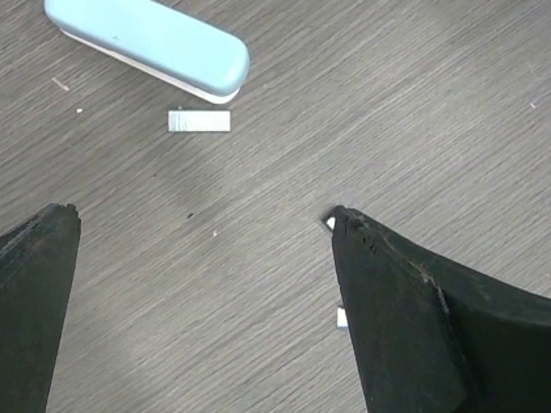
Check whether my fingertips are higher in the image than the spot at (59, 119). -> No.
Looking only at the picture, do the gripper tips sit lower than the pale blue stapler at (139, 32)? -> Yes.
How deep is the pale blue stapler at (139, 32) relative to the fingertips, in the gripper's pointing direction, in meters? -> 0.115 meters more.
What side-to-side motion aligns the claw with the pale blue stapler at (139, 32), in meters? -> Maybe 0.031 meters to the left.
